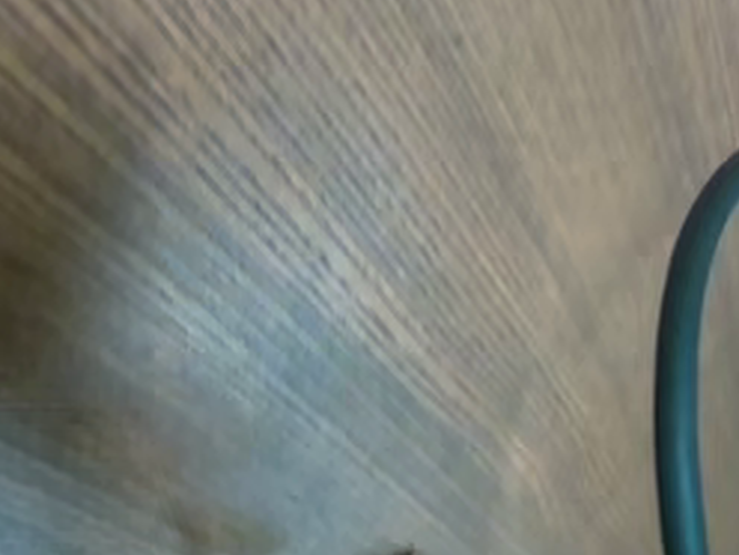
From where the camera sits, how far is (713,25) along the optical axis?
0.28 metres

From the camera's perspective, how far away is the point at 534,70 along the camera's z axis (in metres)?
0.23

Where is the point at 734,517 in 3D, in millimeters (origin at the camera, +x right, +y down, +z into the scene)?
(192, 127, 508)

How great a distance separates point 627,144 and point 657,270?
2.43 inches

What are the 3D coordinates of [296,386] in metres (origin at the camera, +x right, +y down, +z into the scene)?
(-0.016, 0.024, 0.212)

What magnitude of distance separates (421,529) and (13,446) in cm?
14.3

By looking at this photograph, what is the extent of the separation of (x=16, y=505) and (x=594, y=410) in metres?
0.21

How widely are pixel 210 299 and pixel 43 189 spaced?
4.4cm

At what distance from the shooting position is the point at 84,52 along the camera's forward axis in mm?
146

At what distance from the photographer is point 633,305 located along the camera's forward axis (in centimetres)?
31.4

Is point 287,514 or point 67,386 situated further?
point 287,514

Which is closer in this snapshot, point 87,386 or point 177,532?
point 87,386

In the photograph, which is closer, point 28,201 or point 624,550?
point 28,201

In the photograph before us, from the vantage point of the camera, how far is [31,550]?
0.18m

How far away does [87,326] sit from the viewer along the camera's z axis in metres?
0.17

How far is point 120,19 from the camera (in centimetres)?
14.8

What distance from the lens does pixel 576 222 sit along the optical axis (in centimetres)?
26.8

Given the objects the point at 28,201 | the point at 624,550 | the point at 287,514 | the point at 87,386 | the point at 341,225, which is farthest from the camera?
the point at 624,550

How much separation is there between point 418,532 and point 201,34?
0.17 metres

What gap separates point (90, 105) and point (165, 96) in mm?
14

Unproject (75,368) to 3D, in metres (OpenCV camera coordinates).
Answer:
(-0.052, 0.016, 0.168)

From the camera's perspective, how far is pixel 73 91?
0.482 feet

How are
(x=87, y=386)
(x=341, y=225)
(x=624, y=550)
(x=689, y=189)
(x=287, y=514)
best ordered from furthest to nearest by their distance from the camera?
1. (x=624, y=550)
2. (x=689, y=189)
3. (x=287, y=514)
4. (x=341, y=225)
5. (x=87, y=386)
